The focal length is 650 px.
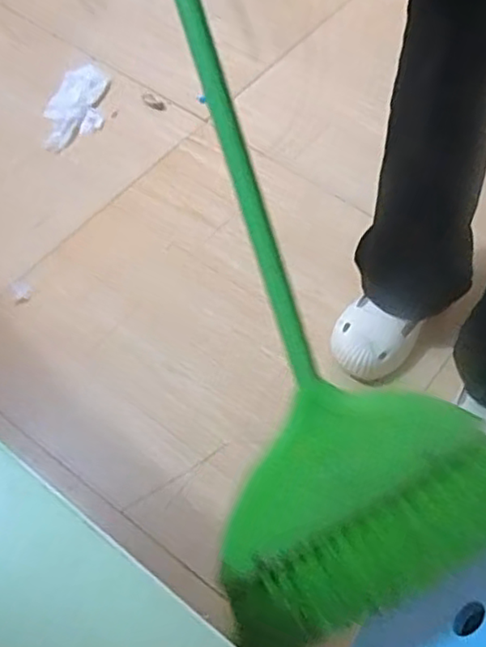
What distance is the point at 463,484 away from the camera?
17.27 inches

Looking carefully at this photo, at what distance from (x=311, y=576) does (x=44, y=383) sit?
0.597 metres

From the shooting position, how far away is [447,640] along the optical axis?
49.2 cm

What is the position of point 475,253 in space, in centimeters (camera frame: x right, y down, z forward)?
(32.7, -9.7, 88.2)

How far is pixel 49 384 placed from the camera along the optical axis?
95.5 cm

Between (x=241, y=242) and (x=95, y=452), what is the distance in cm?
40.2

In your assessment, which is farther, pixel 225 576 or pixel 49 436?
pixel 49 436

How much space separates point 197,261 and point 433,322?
0.386 meters

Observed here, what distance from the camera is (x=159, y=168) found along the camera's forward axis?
45.74 inches

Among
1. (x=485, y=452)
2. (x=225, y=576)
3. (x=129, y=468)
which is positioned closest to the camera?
(x=485, y=452)

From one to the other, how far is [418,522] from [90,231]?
0.811 metres

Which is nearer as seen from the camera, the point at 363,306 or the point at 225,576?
the point at 225,576

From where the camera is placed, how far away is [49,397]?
0.943 m

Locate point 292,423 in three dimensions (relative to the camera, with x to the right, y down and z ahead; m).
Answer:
(0.037, 0.074, 0.469)

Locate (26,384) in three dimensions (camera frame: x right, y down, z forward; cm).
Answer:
(-30.2, 9.0, 95.5)

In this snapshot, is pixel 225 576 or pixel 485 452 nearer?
pixel 485 452

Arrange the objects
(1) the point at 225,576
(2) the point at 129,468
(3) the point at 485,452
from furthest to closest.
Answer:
(2) the point at 129,468 → (1) the point at 225,576 → (3) the point at 485,452

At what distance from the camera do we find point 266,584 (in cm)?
48.1

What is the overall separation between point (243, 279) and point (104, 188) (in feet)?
1.016

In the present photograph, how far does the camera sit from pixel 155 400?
93.3cm

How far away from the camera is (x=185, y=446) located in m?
0.884

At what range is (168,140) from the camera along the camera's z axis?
118.6 centimetres

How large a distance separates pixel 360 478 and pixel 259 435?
411mm
